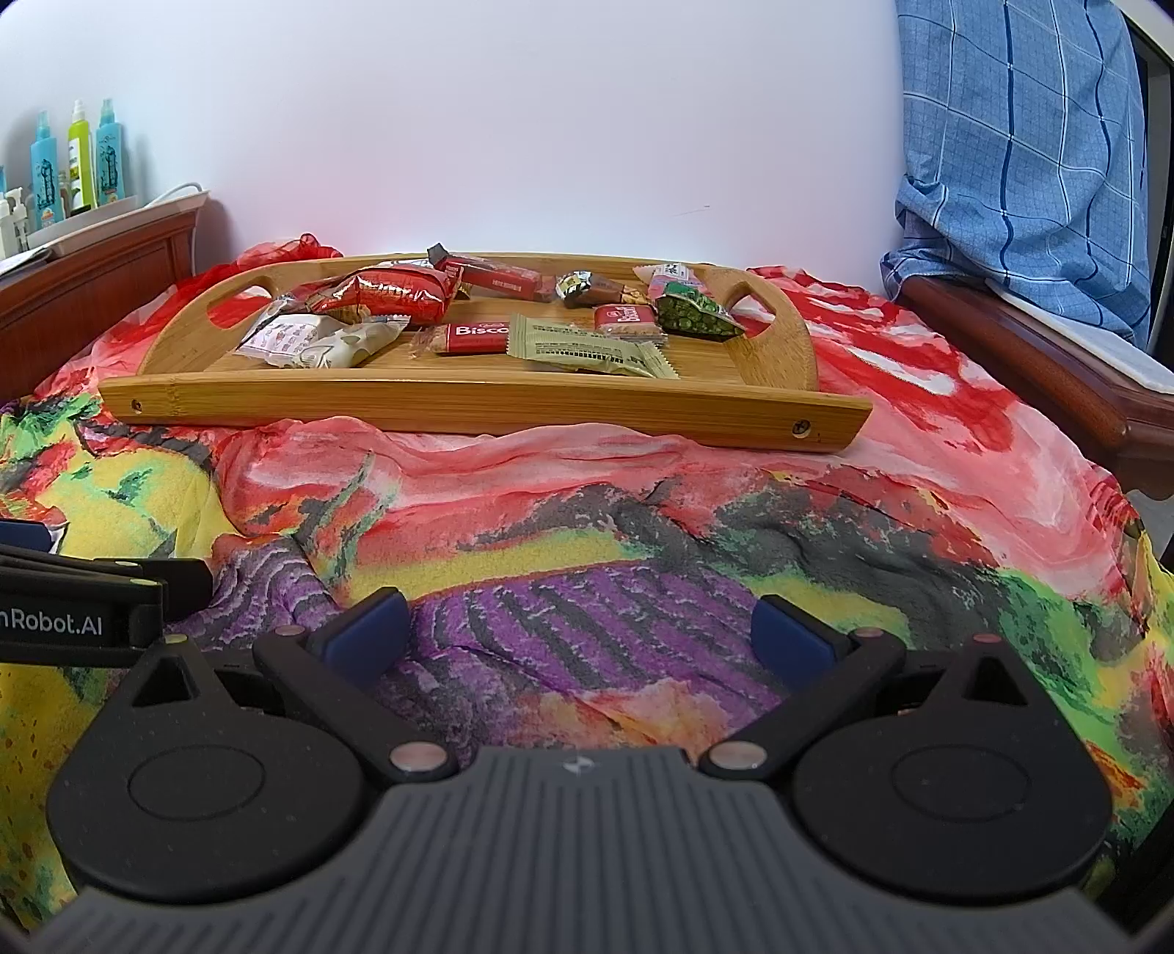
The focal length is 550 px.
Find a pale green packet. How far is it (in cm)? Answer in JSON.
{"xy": [548, 343], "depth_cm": 24.3}
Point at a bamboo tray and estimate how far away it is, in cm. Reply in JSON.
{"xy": [743, 392], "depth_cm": 20.7}
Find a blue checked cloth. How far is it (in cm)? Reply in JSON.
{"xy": [996, 207], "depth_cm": 47.8}
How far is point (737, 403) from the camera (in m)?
0.207
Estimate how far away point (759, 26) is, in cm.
47.6
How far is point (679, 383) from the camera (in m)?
0.210
